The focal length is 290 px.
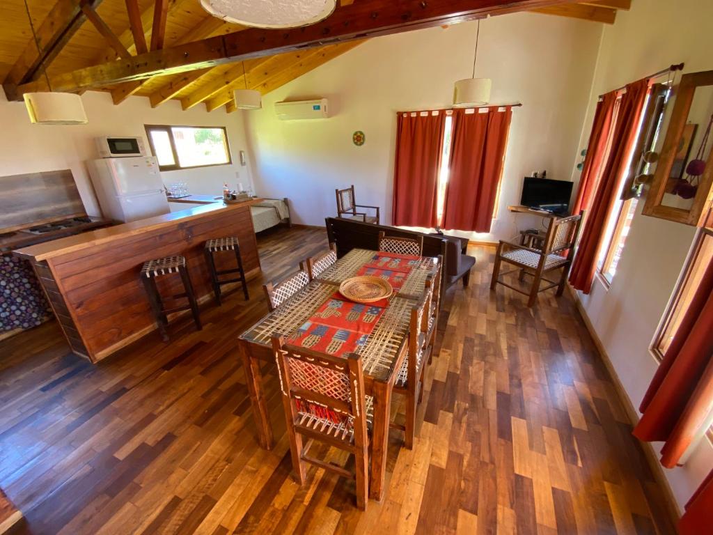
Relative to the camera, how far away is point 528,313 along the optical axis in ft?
9.92

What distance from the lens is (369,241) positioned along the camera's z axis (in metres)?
3.20

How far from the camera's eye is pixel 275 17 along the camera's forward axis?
97 centimetres

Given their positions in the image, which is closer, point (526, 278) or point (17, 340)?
point (17, 340)

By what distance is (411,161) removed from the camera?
4.82m

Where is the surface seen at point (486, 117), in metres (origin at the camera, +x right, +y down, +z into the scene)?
(1.86, -2.14, 4.21)

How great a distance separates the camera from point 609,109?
2.79 meters

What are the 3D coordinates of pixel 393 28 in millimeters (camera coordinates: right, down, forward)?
(274, -1754, 2170)

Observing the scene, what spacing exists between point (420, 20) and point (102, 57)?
368 centimetres

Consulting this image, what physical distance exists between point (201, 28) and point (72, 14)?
3.59 ft

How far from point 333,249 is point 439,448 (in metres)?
1.51

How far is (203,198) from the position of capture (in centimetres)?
432

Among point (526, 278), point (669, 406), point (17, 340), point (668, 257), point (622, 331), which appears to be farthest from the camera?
point (526, 278)

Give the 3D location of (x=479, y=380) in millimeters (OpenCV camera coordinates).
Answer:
(912, 835, 2189)

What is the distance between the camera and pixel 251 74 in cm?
460

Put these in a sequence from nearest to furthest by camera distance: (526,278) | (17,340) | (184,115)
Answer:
(17,340) < (526,278) < (184,115)

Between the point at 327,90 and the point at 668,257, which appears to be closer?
the point at 668,257

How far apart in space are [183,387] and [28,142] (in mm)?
3482

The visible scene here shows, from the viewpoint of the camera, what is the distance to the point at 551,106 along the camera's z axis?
13.1 feet

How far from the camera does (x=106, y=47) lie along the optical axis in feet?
10.7

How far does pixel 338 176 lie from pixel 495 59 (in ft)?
9.56

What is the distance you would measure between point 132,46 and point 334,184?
3253 millimetres

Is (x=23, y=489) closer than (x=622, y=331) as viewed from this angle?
Yes
